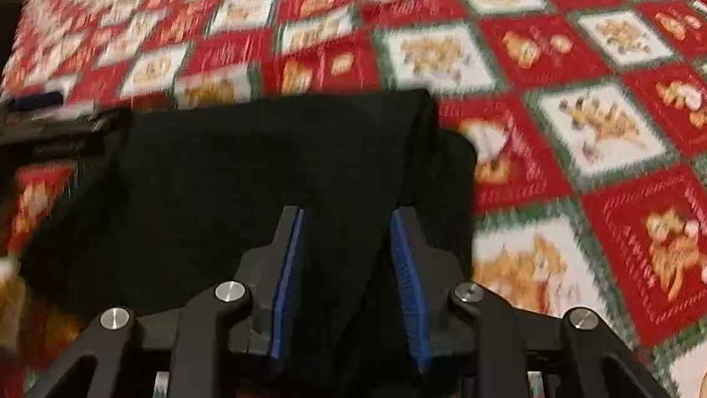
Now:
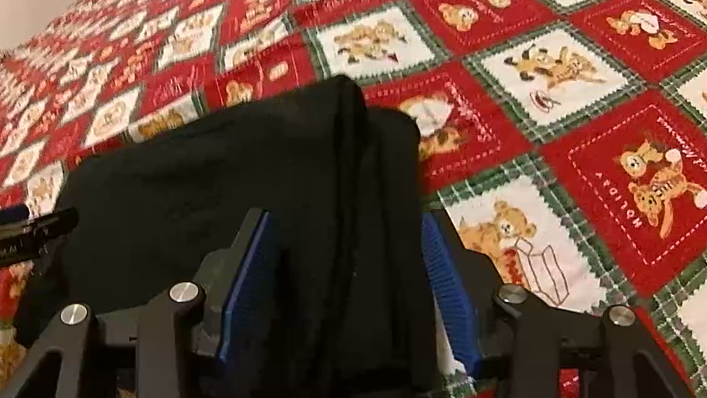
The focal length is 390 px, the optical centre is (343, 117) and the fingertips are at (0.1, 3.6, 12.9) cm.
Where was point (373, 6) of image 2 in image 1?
[442, 20]
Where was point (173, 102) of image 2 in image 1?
[225, 71]
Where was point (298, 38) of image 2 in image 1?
[364, 35]
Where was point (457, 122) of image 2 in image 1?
[509, 154]
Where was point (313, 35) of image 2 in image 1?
[380, 36]
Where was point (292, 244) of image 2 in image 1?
[345, 246]
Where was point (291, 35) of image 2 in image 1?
[357, 31]
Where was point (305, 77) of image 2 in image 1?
[369, 77]
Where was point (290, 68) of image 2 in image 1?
[354, 65]
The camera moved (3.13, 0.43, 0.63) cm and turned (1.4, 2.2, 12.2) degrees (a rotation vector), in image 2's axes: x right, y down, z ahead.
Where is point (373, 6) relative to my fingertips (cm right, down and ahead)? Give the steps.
Match in image 1: (442, 20)
Lens distortion: too large to triangulate
Depth by eye ≈ 35.0 cm
Right of the camera ≈ 2.8 cm
Down from the camera ≈ -10.3 cm
From the fingertips = (right, down, depth) - fingertips = (2.8, -10.3, 35.0) - (0.1, 3.6, 12.9) = (2.7, -13.9, 22.1) cm
Between the fingers? no
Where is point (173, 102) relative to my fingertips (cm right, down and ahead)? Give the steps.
Match in image 1: (225, 71)
Lens distortion: too large to triangulate
Depth by eye ≈ 32.9 cm
Right of the camera ≈ -15.4 cm
Down from the camera ≈ -1.3 cm
From the fingertips = (right, down, depth) - fingertips = (-15.4, -1.3, 32.9) - (0.1, 3.6, 12.9) = (-15.5, -4.9, 20.0) cm
Between the fingers? no
